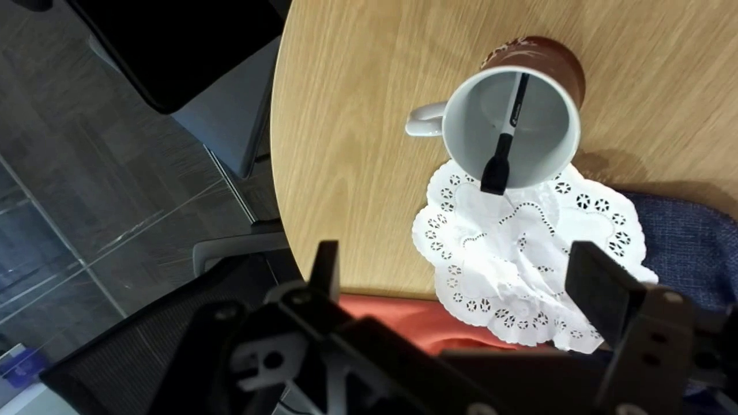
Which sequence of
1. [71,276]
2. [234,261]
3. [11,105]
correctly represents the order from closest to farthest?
[234,261] < [11,105] < [71,276]

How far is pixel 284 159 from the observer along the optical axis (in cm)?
51.9

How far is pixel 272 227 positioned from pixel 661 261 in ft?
2.168

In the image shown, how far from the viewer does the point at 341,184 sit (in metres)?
0.500

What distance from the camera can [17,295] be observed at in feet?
11.269

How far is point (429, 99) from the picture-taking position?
1.308 feet

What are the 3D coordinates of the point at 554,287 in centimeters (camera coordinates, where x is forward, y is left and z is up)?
(41.8, -18.0, -7.9)

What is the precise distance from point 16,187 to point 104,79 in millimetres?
1358

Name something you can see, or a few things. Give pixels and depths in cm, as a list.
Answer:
- mug [545,126]: 36.3 cm
- brush [502,146]: 31.3 cm

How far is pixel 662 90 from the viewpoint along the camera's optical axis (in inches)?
12.70

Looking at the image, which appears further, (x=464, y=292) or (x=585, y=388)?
(x=464, y=292)

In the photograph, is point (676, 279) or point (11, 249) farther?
point (11, 249)

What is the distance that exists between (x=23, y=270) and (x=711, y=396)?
3.977 m

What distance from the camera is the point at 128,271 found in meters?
2.451

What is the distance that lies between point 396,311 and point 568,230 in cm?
24.9

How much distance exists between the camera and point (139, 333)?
81.9 centimetres

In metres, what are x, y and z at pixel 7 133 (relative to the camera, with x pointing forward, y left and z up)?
(2.219, 1.907, 0.392)

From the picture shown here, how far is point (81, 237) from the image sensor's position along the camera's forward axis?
247.6 centimetres
